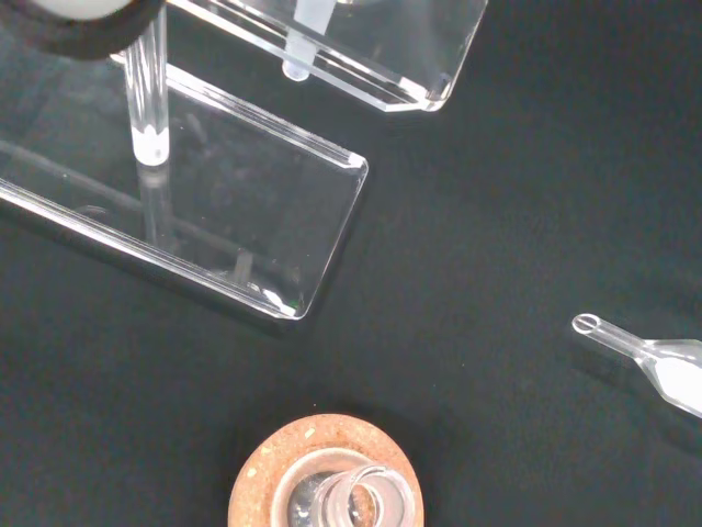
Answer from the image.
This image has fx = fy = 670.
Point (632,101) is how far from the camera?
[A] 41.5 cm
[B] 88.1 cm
[A] 41.5 cm
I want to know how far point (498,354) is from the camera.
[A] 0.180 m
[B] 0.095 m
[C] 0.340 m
[C] 0.340 m
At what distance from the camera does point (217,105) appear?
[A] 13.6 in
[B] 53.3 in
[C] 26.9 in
[A] 13.6 in
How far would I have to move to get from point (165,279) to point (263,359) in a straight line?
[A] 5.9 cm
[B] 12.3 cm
[A] 5.9 cm
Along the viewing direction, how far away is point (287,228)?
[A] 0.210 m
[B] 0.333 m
[B] 0.333 m
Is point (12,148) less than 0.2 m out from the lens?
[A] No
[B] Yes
[A] No
